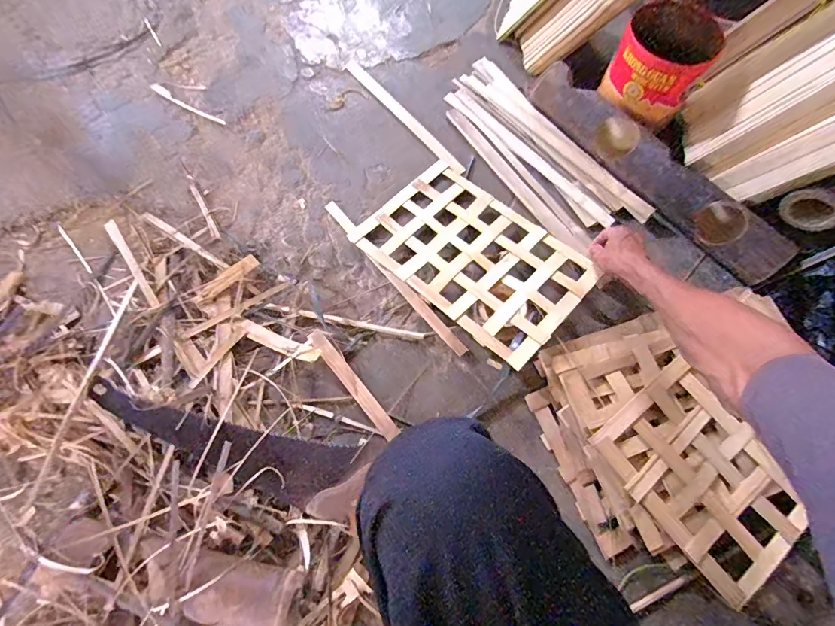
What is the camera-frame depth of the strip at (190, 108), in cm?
81.2
